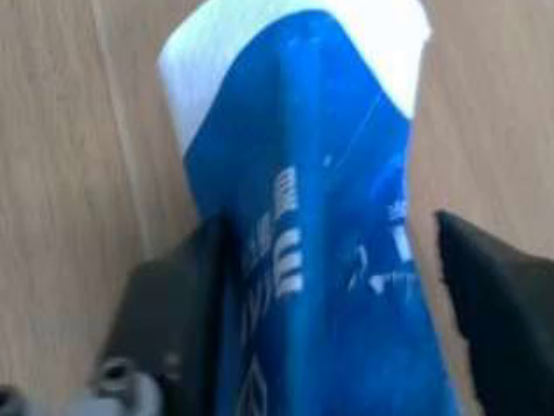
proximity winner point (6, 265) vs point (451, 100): point (6, 265)
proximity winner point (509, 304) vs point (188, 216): point (509, 304)
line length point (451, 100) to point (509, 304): 3.1 inches
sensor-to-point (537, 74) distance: 7.0 inches
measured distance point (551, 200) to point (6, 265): 6.0 inches
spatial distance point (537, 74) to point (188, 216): 4.4 inches
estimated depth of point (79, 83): 6.5 inches
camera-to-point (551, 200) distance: 6.5 inches
